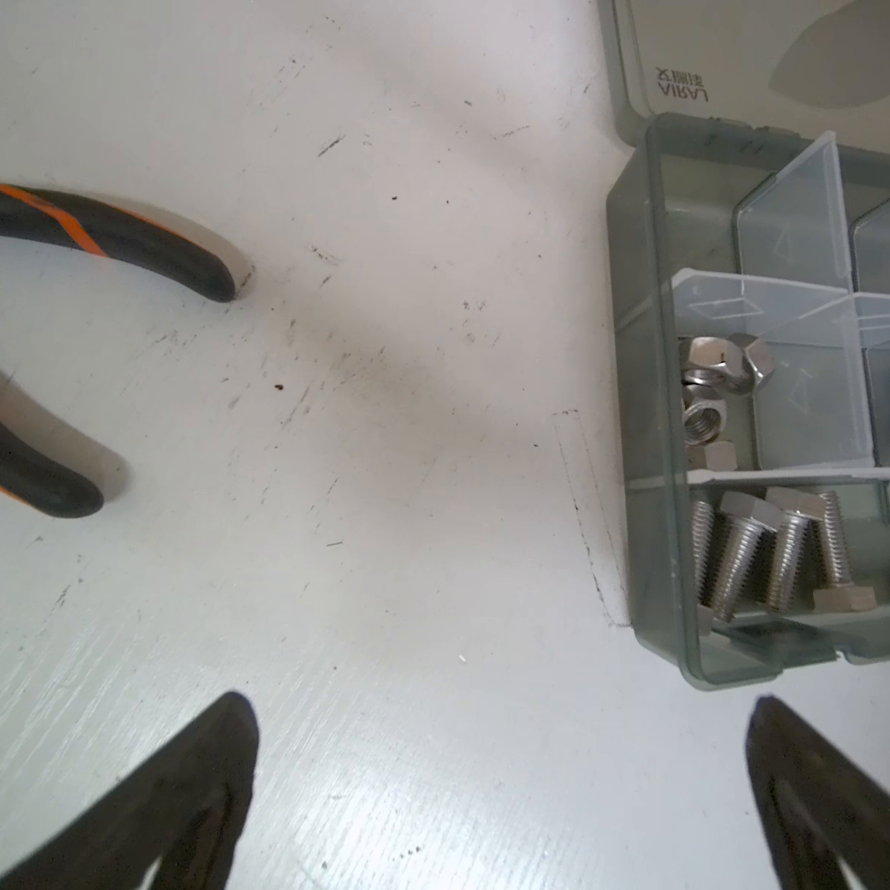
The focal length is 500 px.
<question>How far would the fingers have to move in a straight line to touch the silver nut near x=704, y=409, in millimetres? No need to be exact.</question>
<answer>158 mm</answer>
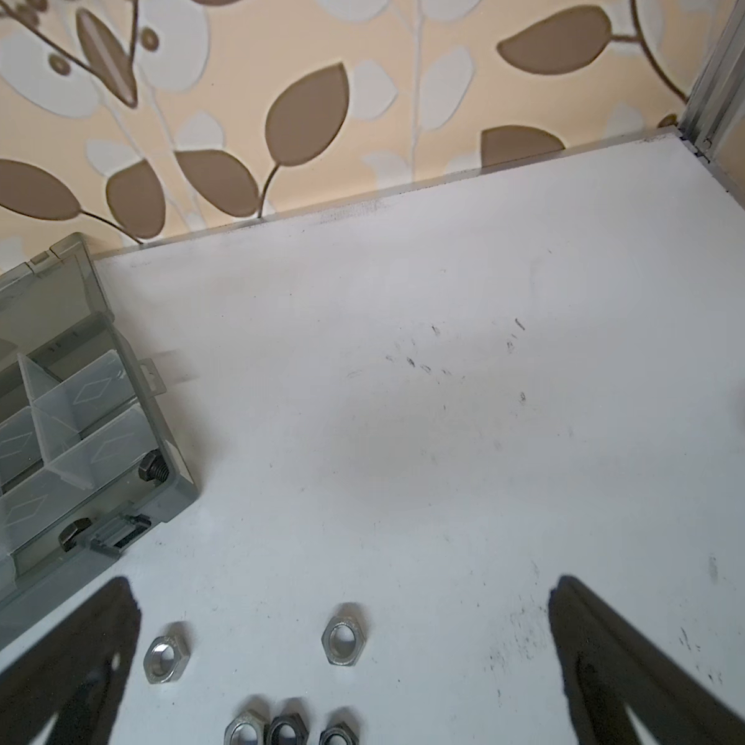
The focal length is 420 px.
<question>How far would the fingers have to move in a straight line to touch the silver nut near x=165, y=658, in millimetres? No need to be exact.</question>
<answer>256 mm</answer>
